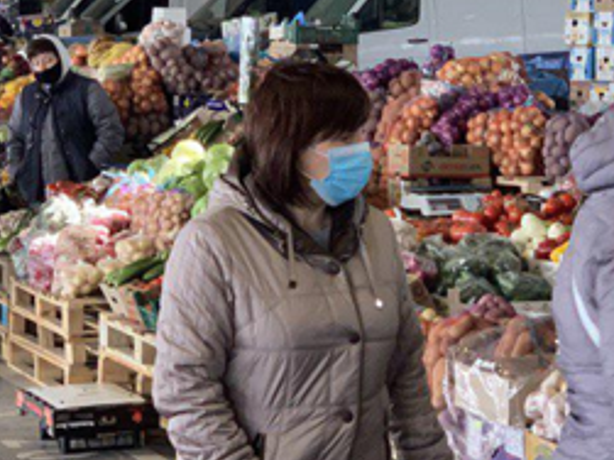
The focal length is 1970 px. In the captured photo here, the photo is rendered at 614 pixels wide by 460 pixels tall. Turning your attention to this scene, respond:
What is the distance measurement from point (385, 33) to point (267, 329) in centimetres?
1442

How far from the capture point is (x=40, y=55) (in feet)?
33.5

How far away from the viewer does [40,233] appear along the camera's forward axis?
9545 mm

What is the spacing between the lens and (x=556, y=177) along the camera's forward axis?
353 inches

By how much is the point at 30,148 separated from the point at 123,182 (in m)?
1.27

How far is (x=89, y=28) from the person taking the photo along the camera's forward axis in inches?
712

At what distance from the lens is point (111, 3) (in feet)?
71.7

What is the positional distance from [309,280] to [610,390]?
1.98ft

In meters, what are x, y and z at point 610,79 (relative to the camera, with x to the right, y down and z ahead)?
(1.60, -0.80, 10.42)

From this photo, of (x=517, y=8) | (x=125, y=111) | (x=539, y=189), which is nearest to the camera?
(x=539, y=189)

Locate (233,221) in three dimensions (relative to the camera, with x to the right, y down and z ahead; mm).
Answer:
(-123, -14, 3299)

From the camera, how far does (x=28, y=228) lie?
991 cm

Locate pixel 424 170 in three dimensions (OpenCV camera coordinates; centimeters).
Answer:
(55, -28, 931)

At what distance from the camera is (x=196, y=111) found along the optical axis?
1090cm

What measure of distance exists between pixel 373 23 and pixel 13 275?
8239mm

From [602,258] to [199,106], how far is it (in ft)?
28.9

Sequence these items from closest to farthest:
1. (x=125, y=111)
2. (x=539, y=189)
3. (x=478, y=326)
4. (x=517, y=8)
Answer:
(x=478, y=326) → (x=539, y=189) → (x=125, y=111) → (x=517, y=8)

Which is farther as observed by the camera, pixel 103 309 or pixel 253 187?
pixel 103 309

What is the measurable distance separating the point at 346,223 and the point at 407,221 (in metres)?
4.95

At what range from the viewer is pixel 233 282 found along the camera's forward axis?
3242mm

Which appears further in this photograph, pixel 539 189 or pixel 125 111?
pixel 125 111

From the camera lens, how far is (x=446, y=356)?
17.7 feet
